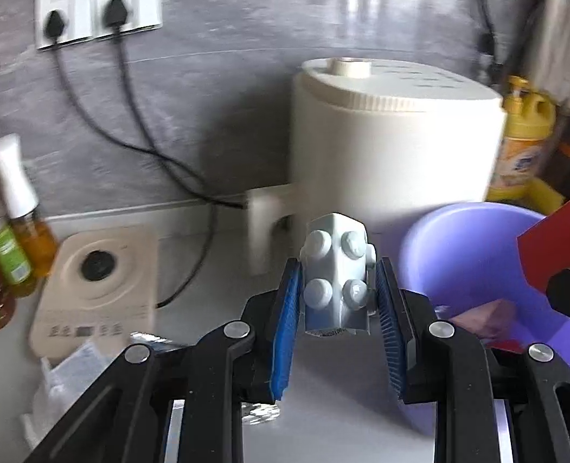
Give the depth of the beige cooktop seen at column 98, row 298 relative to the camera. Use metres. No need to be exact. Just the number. 0.36
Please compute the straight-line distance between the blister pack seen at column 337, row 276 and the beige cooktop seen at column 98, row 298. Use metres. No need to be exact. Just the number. 0.36
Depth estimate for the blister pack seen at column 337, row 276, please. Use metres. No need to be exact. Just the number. 0.11
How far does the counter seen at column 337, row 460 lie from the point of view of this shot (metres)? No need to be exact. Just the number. 0.25
